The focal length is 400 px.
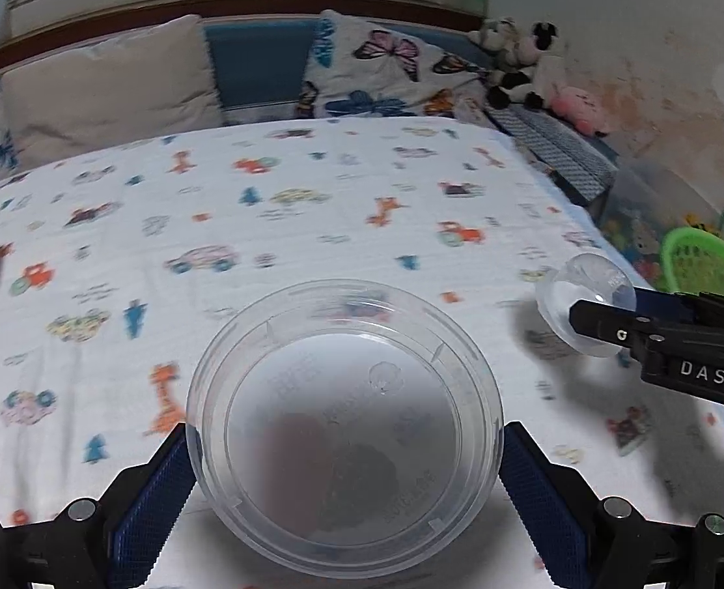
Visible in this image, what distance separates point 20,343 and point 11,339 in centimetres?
1.2

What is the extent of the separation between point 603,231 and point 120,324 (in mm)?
1063

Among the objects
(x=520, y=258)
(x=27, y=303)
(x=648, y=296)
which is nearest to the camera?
(x=648, y=296)

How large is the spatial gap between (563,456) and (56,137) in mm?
1147

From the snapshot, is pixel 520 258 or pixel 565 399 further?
pixel 520 258

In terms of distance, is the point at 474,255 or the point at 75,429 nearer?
the point at 75,429

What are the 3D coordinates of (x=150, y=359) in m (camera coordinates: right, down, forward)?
(-0.131, 0.039, 0.222)

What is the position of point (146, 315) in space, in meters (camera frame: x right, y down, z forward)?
(-0.145, 0.013, 0.243)

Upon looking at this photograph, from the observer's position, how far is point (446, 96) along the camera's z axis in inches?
43.75

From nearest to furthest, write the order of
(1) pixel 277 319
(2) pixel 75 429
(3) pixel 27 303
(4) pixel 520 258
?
(1) pixel 277 319
(2) pixel 75 429
(3) pixel 27 303
(4) pixel 520 258

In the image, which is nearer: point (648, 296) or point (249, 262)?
point (648, 296)

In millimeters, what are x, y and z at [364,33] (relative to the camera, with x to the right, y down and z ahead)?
(14, -759, 989)

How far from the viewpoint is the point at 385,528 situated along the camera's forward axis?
105 millimetres

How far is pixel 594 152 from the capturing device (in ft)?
3.15

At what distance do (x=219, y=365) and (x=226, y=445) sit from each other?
0.03 metres

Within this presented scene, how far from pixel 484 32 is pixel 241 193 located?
51.15 inches

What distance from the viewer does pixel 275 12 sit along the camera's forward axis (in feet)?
3.70

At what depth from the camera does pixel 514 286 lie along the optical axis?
0.31m

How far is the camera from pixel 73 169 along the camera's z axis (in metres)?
0.37

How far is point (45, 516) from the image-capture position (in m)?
0.14

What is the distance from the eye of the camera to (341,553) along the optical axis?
101 mm

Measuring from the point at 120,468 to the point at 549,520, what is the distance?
202 millimetres

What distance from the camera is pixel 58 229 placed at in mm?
292
